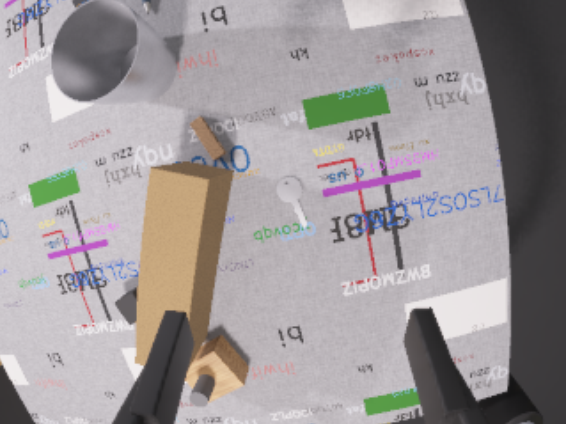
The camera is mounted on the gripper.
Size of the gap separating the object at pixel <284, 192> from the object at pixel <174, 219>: 51 mm
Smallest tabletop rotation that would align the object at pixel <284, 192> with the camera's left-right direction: 68°
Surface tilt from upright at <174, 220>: 90°
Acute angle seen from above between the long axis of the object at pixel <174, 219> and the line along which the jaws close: 77°
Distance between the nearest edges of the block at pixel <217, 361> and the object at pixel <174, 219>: 9 mm
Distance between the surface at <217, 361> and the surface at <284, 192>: 213 mm
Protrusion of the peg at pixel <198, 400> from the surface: 38 mm
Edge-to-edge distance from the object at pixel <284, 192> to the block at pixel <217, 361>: 175 mm
